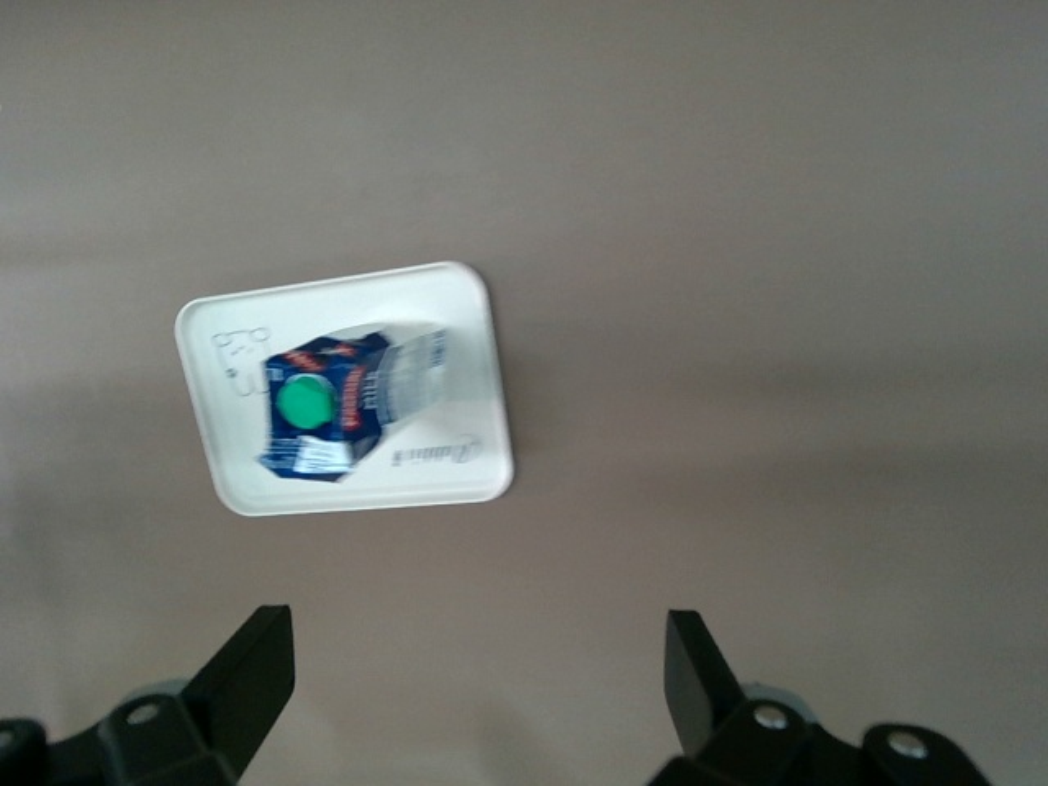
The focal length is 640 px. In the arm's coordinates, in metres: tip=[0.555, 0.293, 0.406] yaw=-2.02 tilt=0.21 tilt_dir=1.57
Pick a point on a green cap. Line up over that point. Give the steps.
Green cap: pixel (307, 397)
Spot straight below the gripper: (597, 370)
Offset right in the image ~ -0.168 m
Offset up in the image ~ 0.011 m, after correcting for the viewing angle (in raw pixels, the point is below the landing spot)
Image right, in the arm's axes = (cos(yaw), sin(yaw)) = (cos(-2.02), sin(-2.02)) = (-0.434, -0.901)
Image up, in the arm's axes = (-sin(yaw), cos(yaw)) = (0.901, -0.434)
Move = offset right * image right + offset up * image up = -0.168 * (-0.434, -0.901) + 0.011 * (0.901, -0.434) = (0.083, 0.147) m
Target = tip + move = (0.555, 0.293) + (0.083, 0.147) = (0.638, 0.440) m
Length of the move = sqrt(0.083**2 + 0.147**2) = 0.169 m
Already lined up (within 0.02 m)? 0.169 >= 0.02, so no
